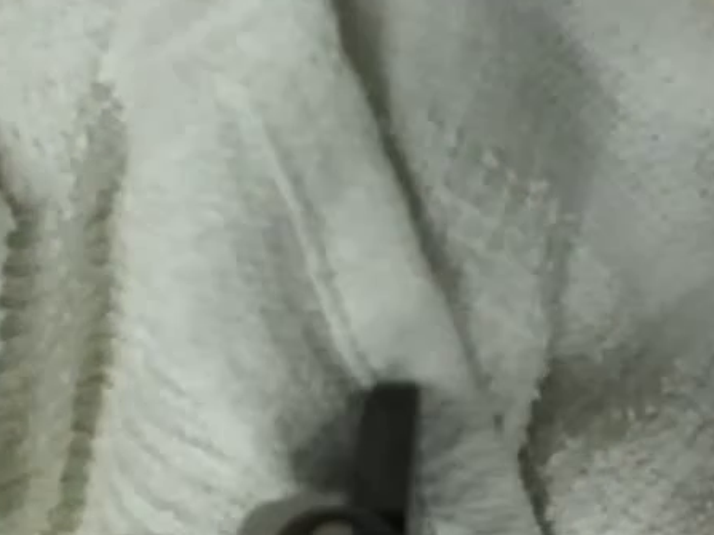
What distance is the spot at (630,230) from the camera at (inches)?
From the viewpoint of this photo, the spot at (630,230) is 7in away.
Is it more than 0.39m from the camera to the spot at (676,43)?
Nope
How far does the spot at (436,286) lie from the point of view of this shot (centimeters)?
In this image, the depth of the spot at (436,286) is roughly 16cm.
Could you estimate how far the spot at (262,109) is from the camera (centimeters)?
The z-distance from the camera to the spot at (262,109) is 15cm.
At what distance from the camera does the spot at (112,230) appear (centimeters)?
In camera coordinates, the spot at (112,230) has a depth of 17cm.
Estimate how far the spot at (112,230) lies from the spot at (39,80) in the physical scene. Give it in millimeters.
Measured point to point, the spot at (39,80) and the spot at (112,230) are 25mm apart.
